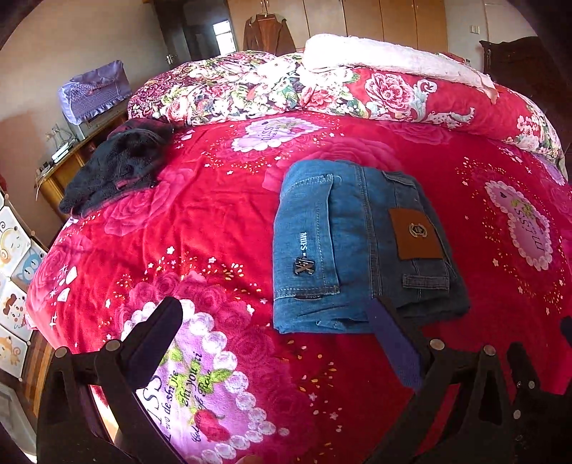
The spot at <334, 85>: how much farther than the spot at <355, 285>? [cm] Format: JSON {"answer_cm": 29}
